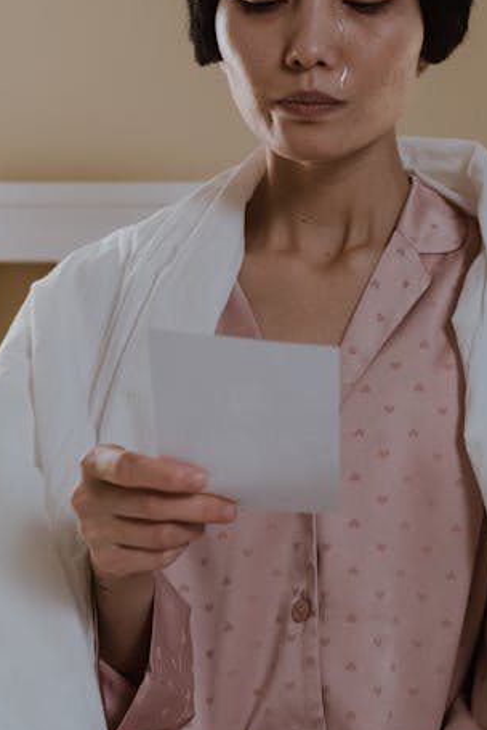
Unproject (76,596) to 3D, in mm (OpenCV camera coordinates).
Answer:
(-102, 141, 1007)

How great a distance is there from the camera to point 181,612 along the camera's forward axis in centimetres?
105

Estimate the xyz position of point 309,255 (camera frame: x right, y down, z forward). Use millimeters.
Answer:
(49, -81, 1194)

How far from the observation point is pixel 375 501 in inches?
42.8

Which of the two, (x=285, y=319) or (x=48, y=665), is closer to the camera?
(x=48, y=665)

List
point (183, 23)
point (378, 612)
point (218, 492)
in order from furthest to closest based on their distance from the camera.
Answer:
point (183, 23), point (378, 612), point (218, 492)

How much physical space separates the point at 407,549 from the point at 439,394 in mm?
108

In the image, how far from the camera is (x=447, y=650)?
1078mm

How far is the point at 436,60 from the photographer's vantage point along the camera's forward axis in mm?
1215

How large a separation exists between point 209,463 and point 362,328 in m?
0.30

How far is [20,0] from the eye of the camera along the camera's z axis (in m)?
1.69

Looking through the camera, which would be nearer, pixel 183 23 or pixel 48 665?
pixel 48 665

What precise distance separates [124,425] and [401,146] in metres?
0.36

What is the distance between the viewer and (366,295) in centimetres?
114

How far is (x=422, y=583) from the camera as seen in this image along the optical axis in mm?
1085

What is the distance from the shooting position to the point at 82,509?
2.99 feet

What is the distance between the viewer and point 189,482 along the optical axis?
85 centimetres

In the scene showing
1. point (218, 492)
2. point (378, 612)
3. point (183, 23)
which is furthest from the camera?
point (183, 23)

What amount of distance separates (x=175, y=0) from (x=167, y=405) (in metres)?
0.92

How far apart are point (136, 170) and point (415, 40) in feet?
1.92

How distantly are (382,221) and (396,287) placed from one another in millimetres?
72

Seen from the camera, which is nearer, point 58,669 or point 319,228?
point 58,669

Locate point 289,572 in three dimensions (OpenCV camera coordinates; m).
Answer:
(0.03, 0.14, 1.08)
